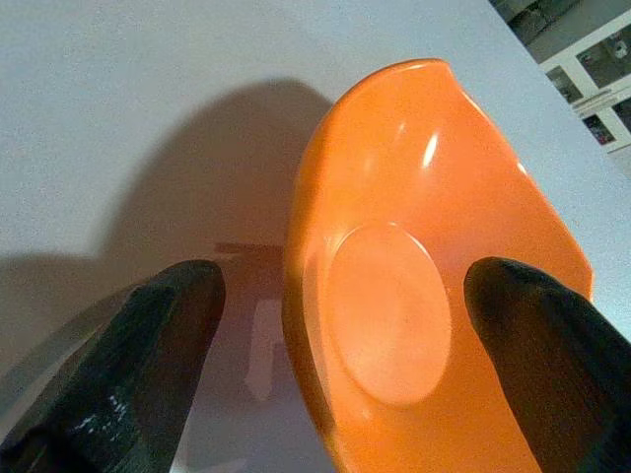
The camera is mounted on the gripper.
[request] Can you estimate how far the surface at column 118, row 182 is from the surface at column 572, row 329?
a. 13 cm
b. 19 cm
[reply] a
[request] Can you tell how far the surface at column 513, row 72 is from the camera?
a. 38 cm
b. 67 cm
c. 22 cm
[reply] a
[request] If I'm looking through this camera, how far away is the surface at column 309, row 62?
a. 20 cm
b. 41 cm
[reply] a
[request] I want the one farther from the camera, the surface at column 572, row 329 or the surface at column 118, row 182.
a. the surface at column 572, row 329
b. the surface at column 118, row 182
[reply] b
